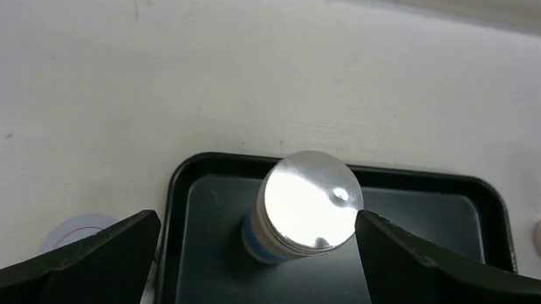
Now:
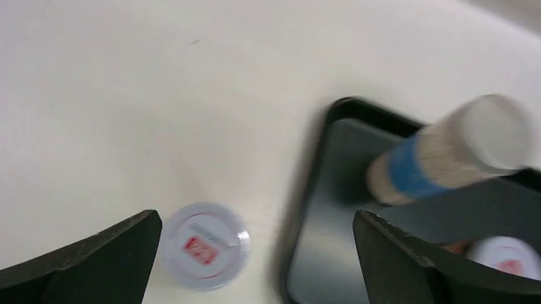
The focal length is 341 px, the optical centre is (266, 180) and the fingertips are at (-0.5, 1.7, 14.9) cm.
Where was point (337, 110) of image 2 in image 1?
[178, 180]
